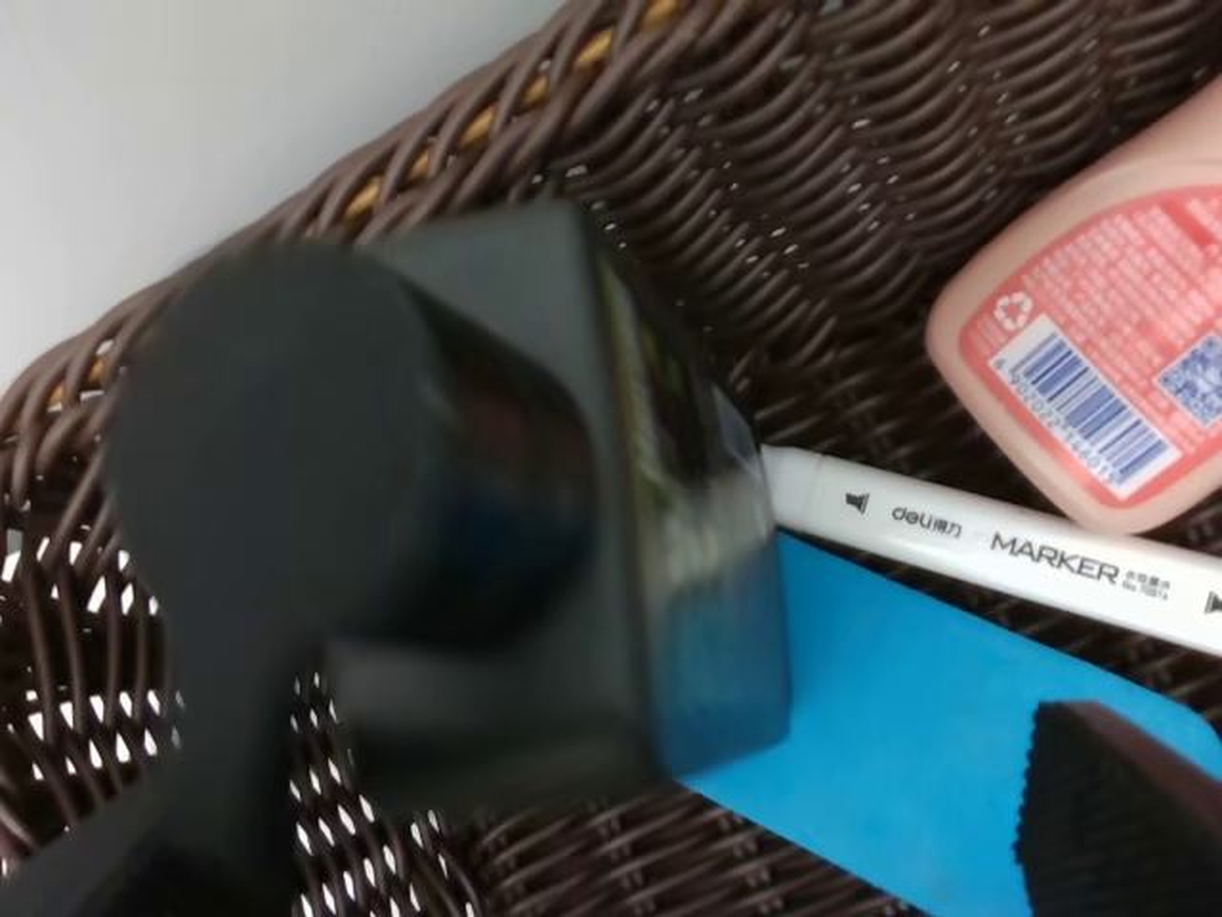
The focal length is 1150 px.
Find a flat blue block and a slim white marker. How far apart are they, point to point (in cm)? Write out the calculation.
Flat blue block: at (917, 734), depth: about 20.5 cm
Slim white marker: at (993, 551), depth: about 20.6 cm
Offset in the image plane: about 3.5 cm
Depth offset = 20.6 - 20.5 = 0.1 cm
Total distance = sqrt(offset in the image plane^2 + depth offset^2) = sqrt(3.5^2 + 0.1^2) = 3.5 cm
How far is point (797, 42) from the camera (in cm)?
16.9
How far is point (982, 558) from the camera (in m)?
0.207
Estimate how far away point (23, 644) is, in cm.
19.7
